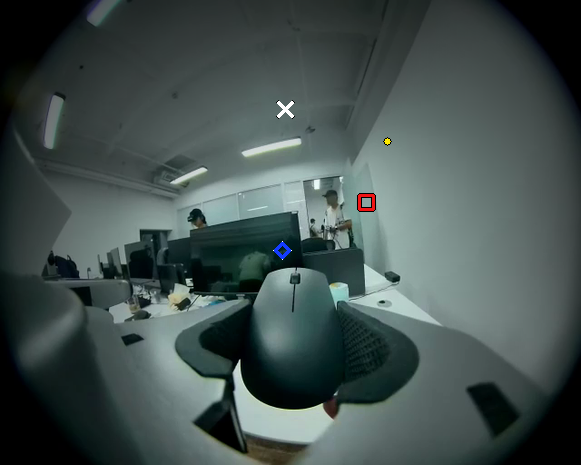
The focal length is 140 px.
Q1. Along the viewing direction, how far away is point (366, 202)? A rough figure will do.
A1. roughly 2.6 meters

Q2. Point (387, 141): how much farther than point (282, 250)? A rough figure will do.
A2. roughly 0.9 meters

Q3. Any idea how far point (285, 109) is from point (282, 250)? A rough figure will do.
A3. roughly 3.4 meters

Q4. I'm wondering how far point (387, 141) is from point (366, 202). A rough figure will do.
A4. roughly 1.3 meters

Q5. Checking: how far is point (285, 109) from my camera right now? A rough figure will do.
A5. roughly 2.5 meters

